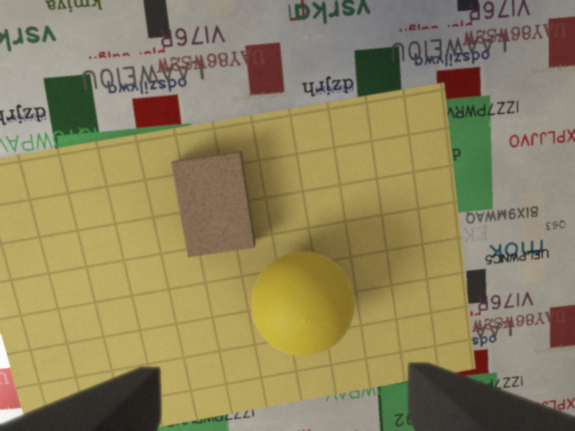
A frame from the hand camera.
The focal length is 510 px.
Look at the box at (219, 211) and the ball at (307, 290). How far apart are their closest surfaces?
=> About 0.6 inches
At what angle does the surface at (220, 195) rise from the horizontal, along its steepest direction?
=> About 0 degrees
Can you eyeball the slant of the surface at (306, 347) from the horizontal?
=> About 35 degrees
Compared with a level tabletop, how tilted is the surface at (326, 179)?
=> About 0 degrees
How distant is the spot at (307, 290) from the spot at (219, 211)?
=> About 3.1 inches
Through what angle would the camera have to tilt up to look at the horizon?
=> About 80 degrees
